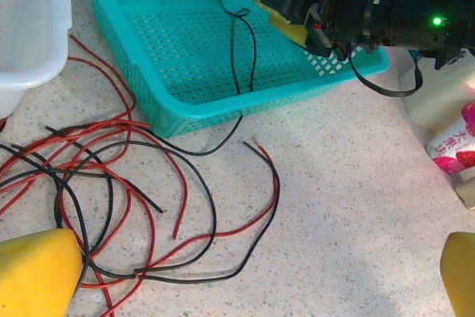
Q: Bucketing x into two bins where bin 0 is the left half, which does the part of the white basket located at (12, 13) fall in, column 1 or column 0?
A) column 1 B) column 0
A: B
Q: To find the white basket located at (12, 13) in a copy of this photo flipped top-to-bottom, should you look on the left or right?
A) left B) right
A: A
